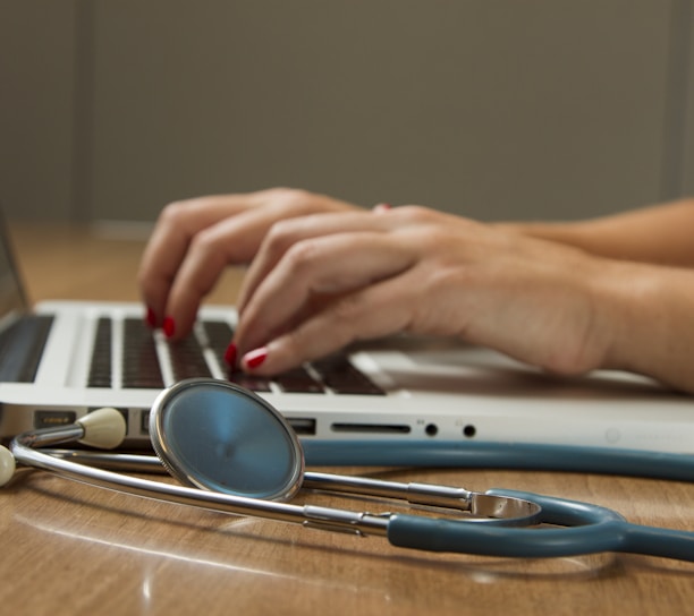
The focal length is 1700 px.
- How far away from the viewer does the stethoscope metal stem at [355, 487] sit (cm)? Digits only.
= 45.6
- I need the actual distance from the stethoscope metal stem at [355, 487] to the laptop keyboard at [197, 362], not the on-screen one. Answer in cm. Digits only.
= 18.1
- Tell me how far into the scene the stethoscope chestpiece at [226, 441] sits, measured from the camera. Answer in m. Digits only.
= 0.452
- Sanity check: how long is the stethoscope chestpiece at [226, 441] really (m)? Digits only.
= 0.044
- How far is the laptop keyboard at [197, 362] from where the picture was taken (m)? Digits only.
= 0.625
